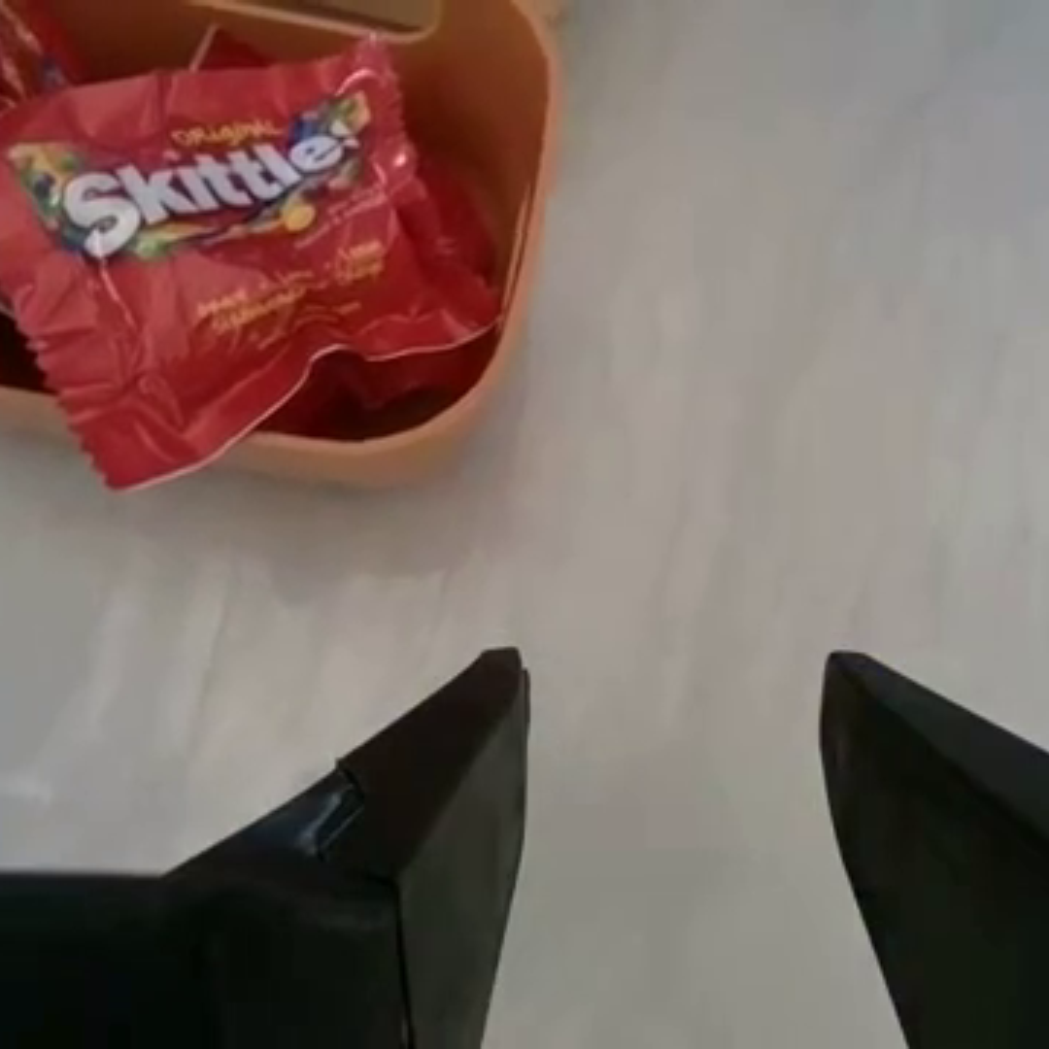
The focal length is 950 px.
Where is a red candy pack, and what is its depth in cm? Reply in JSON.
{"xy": [179, 199], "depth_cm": 16.1}
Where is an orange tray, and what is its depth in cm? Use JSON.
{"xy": [476, 62], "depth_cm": 19.9}
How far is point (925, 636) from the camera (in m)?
0.225
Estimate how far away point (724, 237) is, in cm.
24.4
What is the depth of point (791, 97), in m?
0.256
